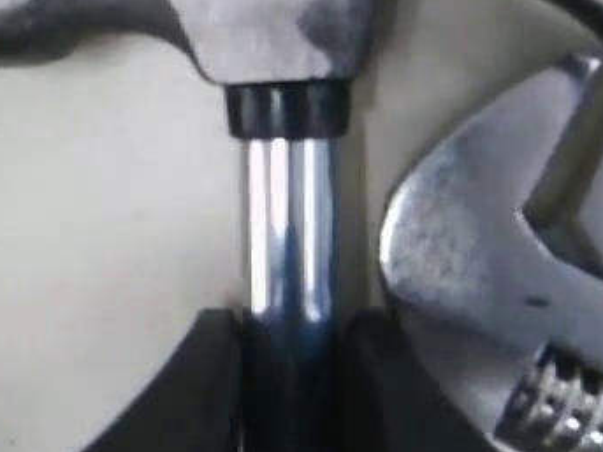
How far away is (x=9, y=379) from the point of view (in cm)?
13.8

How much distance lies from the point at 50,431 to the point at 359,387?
0.063 metres

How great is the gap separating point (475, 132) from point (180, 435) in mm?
56

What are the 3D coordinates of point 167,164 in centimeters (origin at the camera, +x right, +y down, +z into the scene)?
(-2.0, -0.9, 12.8)

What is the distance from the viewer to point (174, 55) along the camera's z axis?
0.125m

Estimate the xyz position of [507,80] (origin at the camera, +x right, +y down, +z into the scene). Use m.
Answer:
(0.028, -0.020, 0.118)

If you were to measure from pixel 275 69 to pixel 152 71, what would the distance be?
0.108 feet

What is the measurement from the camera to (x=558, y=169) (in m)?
0.115

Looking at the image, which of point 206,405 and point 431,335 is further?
point 431,335

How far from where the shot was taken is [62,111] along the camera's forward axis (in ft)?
0.421

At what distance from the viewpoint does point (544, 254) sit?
11.6 cm

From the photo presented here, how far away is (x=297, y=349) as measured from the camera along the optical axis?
0.110 metres

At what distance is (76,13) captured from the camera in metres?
0.102

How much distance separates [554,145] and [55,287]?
76 mm

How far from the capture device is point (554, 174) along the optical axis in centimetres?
11.5

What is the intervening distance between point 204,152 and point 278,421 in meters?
0.040

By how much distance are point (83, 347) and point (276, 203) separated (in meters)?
0.046

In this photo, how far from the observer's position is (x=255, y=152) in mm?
109

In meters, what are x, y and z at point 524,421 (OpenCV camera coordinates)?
(0.030, 0.026, 0.121)

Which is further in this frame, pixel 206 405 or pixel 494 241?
pixel 494 241
